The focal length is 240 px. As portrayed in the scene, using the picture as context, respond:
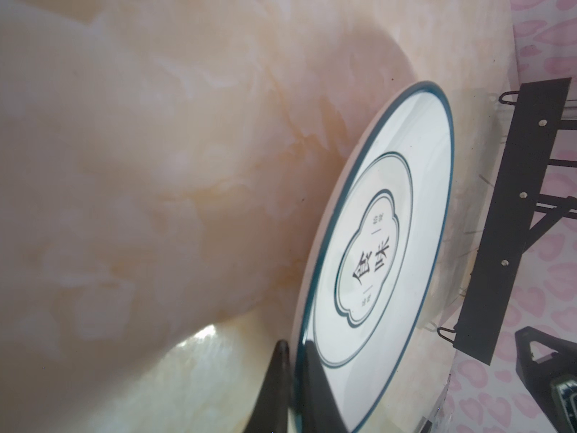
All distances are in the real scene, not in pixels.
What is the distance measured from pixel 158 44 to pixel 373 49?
0.109 meters

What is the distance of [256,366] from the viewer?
11.9 cm

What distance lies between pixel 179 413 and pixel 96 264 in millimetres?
66

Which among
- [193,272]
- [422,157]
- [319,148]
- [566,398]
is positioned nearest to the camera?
[193,272]

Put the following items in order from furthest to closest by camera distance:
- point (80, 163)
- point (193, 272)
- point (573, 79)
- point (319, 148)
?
point (573, 79) → point (319, 148) → point (193, 272) → point (80, 163)

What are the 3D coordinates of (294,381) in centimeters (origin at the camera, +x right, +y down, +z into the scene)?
(0.2, 5.1, 8.0)

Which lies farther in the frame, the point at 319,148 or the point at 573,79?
the point at 573,79

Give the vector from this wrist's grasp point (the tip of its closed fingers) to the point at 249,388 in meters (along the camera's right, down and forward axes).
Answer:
(-0.020, 0.027, 0.024)

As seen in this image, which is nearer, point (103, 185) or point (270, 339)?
point (103, 185)

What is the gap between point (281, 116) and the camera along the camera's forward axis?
0.097m

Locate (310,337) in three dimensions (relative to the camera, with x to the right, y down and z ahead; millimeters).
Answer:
(11, 55, 118)

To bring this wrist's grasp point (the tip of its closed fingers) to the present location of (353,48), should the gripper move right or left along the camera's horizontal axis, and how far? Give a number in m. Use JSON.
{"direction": "right", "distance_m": 0.031}

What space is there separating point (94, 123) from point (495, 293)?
1.591 ft

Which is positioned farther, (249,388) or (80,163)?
(249,388)

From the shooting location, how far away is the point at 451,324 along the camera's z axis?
0.450m

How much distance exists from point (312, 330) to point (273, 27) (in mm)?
121

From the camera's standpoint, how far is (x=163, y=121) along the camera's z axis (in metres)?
0.070

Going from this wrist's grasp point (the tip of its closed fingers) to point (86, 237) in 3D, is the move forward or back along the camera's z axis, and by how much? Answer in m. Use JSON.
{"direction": "back", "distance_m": 0.030}

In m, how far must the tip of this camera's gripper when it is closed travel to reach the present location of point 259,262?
0.037

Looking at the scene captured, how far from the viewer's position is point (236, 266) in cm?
9.8

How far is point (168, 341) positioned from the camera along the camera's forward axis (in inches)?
3.35

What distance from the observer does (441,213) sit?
8.45 inches

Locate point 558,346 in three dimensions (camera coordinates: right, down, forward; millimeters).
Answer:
(265, 119, 231)

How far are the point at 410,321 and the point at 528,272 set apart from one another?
2.148ft

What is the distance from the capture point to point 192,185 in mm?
79

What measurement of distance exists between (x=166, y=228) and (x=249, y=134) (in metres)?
0.041

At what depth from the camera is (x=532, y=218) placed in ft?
1.102
